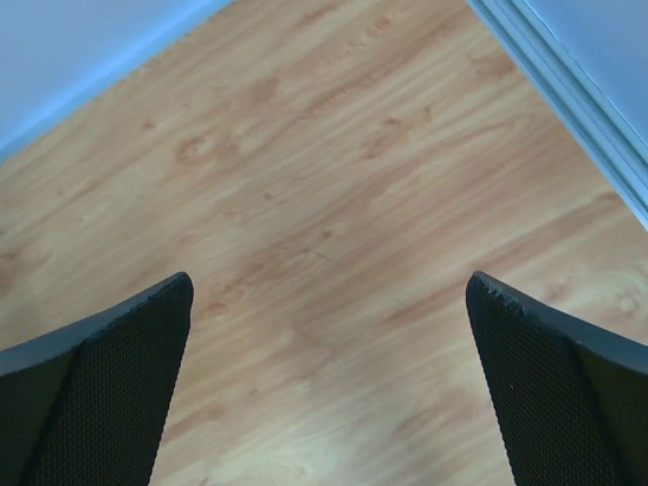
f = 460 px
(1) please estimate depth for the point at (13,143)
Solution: 0.638 metres.
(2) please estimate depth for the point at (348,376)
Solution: 0.463 metres.
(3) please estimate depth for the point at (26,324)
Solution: 0.580 metres.
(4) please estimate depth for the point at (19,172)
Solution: 0.626 metres.
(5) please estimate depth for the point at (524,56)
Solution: 0.485 metres.
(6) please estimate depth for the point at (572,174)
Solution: 0.434 metres.
